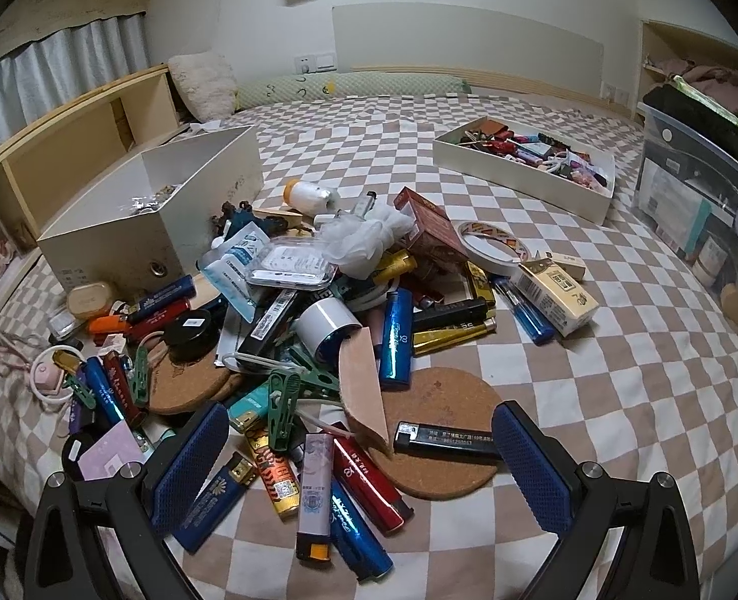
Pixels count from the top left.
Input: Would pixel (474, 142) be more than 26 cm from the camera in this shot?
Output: yep
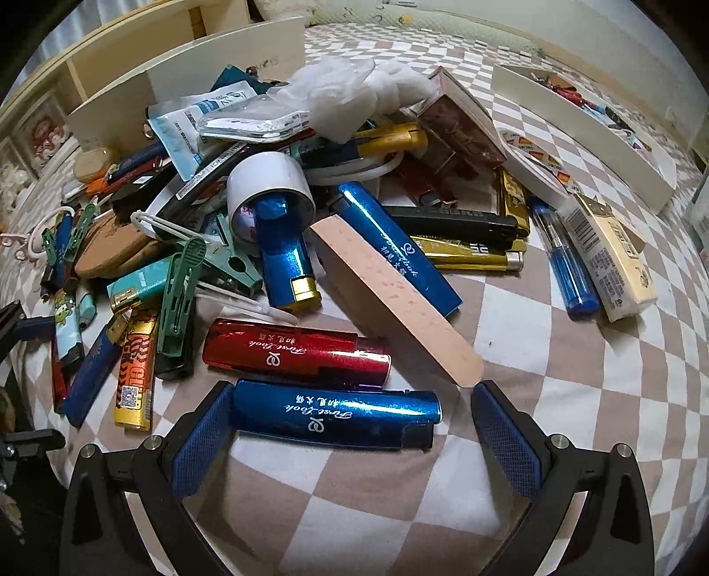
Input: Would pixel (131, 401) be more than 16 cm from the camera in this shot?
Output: nope
